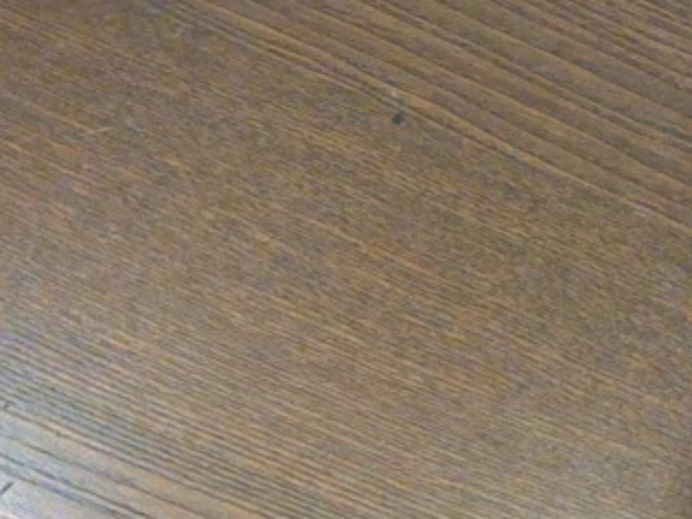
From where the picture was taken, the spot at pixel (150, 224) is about twenty-four centimetres away.
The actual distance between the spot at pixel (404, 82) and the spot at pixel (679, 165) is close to nine centimetres.
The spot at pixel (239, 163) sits twenty-four centimetres from the camera.
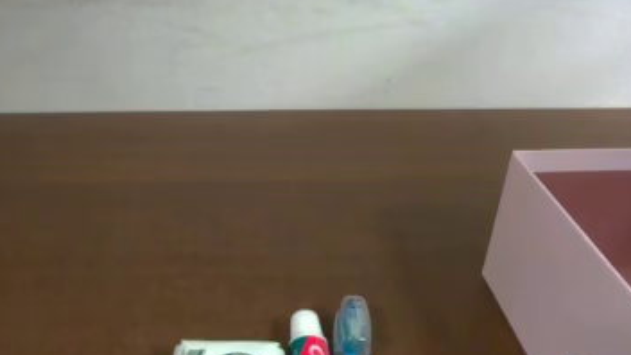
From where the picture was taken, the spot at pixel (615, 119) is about sixty-four centimetres away.
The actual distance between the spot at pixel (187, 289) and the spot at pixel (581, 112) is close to forty-eight centimetres.
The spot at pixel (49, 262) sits thirty-eight centimetres from the camera.
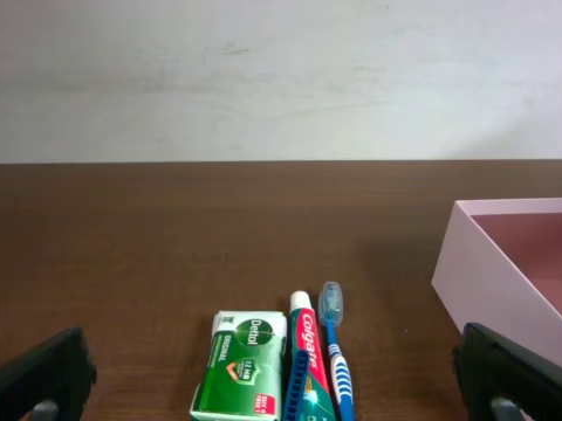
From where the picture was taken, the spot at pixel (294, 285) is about thirty-six centimetres away.
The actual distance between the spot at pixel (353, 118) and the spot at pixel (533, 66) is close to twenty-seven centimetres.
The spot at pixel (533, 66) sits fifty-six centimetres from the camera.
